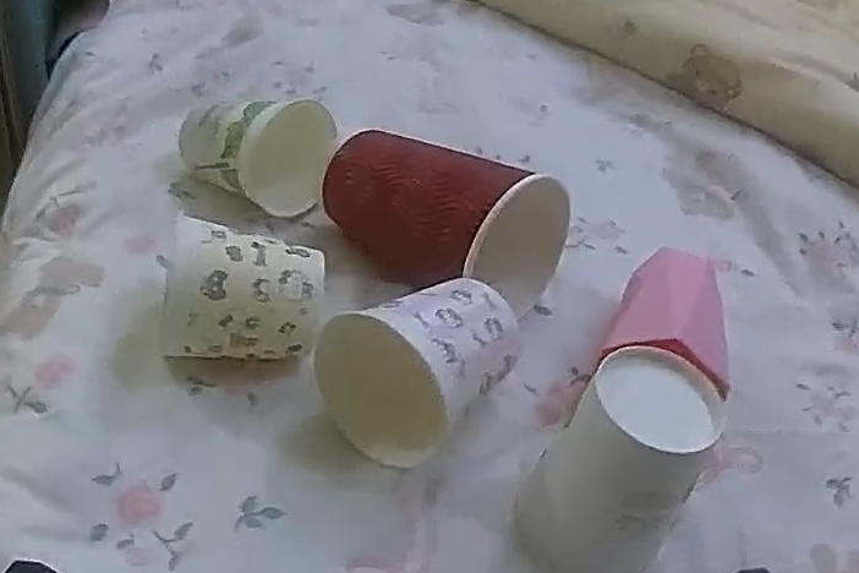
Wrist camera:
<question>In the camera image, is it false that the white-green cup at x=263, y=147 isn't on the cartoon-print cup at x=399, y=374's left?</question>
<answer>yes</answer>
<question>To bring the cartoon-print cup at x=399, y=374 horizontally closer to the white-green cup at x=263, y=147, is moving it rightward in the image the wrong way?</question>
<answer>yes</answer>
